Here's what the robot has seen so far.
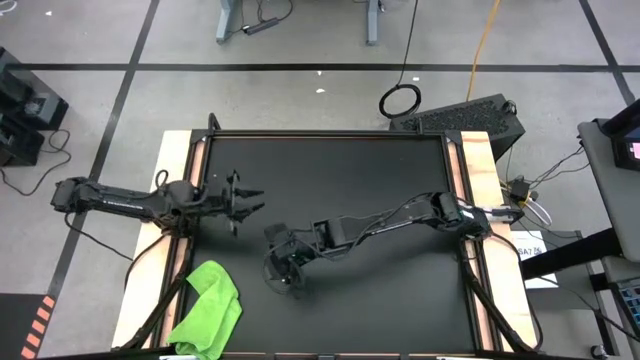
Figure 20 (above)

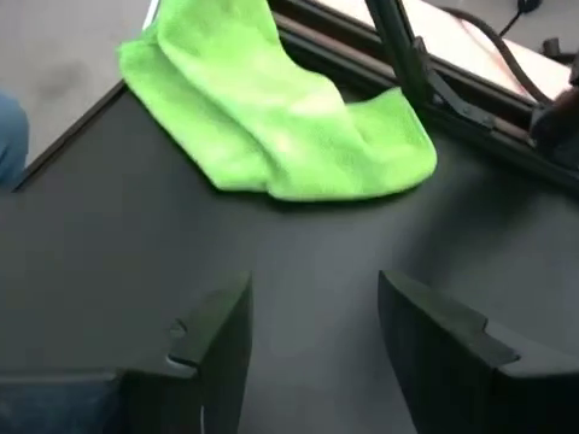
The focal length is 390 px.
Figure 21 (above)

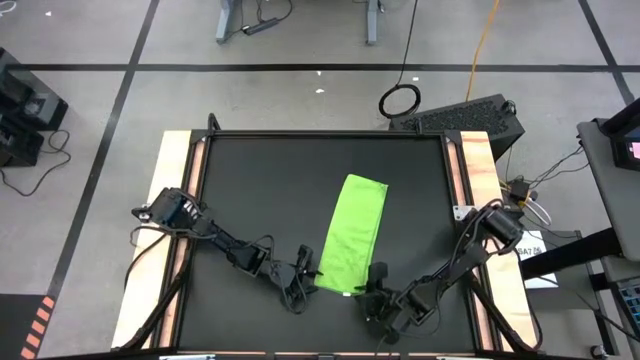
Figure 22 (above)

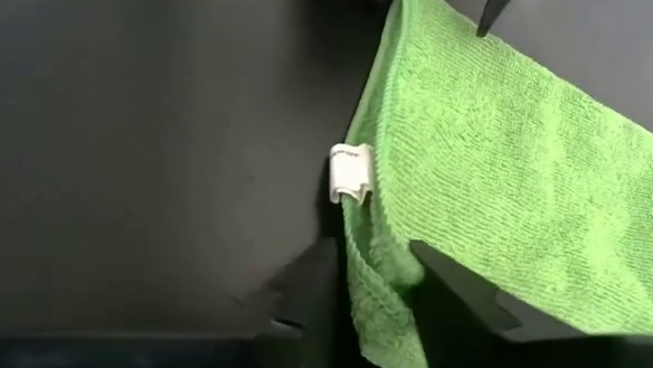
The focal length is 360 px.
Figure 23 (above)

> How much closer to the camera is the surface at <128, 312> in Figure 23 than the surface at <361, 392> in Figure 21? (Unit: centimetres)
16.0cm
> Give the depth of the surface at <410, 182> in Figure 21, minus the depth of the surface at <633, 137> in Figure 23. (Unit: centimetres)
14.9cm
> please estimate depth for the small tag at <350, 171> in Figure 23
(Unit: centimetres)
11.6cm
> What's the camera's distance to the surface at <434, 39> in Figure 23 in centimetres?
15.4cm
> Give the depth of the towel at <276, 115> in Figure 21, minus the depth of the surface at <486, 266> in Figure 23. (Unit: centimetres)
15.9cm
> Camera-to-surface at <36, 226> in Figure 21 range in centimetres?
25.8cm
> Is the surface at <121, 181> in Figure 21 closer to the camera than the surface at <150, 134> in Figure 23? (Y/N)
N
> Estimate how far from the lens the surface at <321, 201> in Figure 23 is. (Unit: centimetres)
11.6cm
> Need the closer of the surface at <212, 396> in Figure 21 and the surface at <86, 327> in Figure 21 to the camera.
The surface at <212, 396> in Figure 21
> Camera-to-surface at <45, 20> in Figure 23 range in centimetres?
10.7cm
